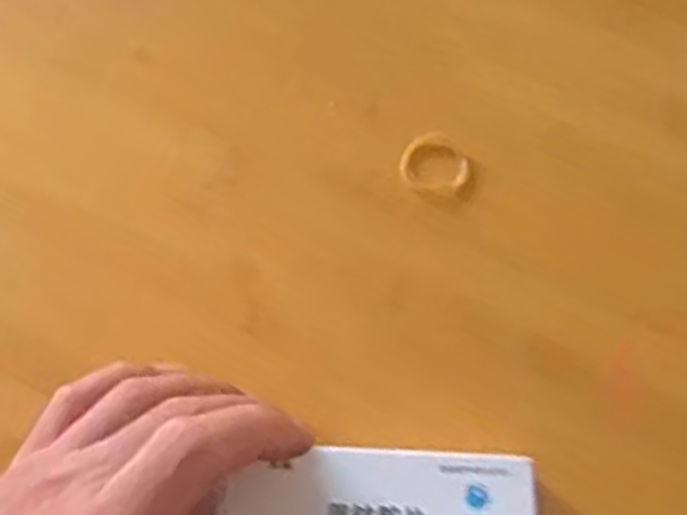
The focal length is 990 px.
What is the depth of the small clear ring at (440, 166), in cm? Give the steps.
Endpoints: (397, 166), (474, 166)
Real size ≈ 3.3 cm
Size in the image = 474 - 397 = 77 px
Depth = focal length * real size / size in the image = 990 * 3.3 / 77 = 42.4 cm
